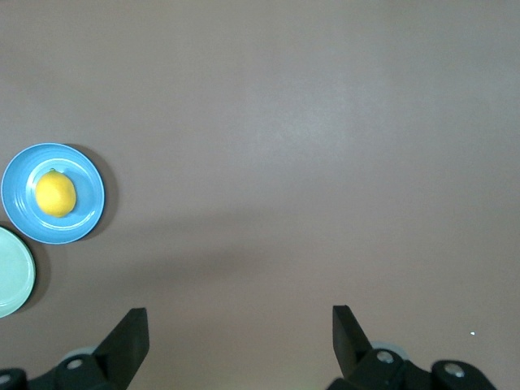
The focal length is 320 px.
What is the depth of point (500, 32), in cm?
60.3
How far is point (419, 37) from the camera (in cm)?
60.3
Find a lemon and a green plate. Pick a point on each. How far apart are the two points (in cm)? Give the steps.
Lemon: at (54, 191), depth ≈ 56.9 cm
Green plate: at (17, 263), depth ≈ 63.1 cm
Offset in the image plane ≈ 18.8 cm
Depth offset = 63.1 - 56.9 = 6.2 cm
Straight-line distance = √(offset in the image plane² + depth offset²) = √(18.8² + 6.2²) = 19.8 cm
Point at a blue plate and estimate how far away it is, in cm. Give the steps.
Pixel: (38, 158)
Edge pixels: (53, 143), (53, 244)
Apparent size = 244 - 143 = 101 px
Real size ≈ 19.7 cm
Distance from the camera = focal length · real size / apparent size = 320 · 19.7 / 101 = 62.4 cm
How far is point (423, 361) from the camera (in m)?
0.672
